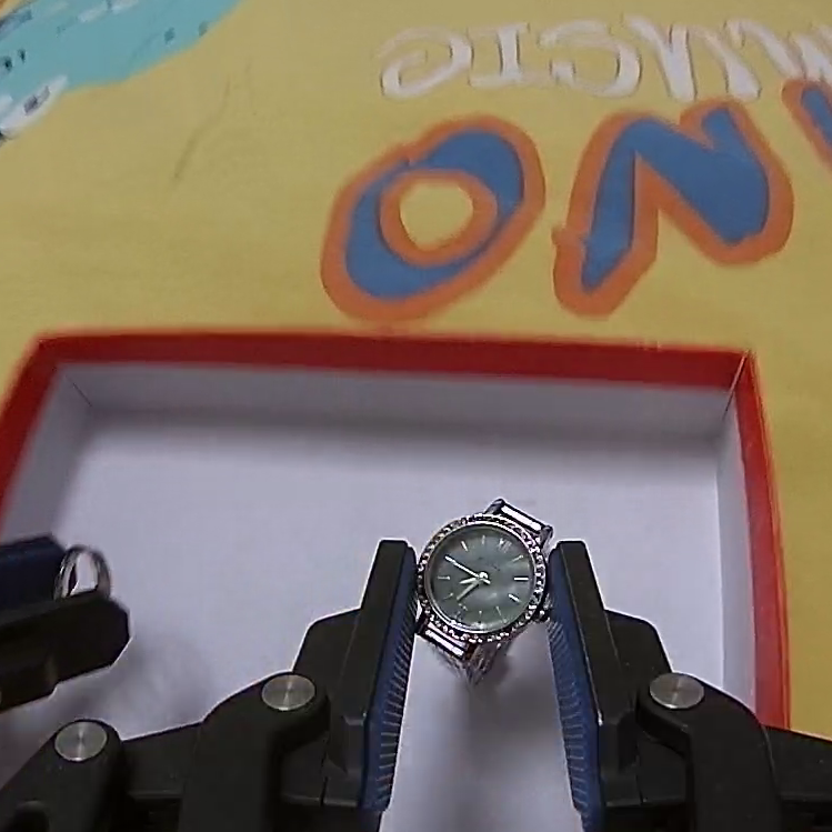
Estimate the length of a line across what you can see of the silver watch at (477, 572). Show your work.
Physical size ≈ 2.4 cm
Opposite edges: (436, 532), (528, 623)
Apparent size = √((528 - 436)² + (623 - 532)²) = 129 px
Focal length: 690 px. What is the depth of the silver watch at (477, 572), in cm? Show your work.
Depth = focal length · physical size / apparent size = 690 · 2.4 / 129 = 12.8 cm
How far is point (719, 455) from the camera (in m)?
0.173
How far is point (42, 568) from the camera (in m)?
0.132
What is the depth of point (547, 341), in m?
0.166
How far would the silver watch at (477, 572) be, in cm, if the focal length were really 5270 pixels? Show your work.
Depth = focal length · physical size / apparent size = 5270 · 2.4 / 129 = 98.0 cm
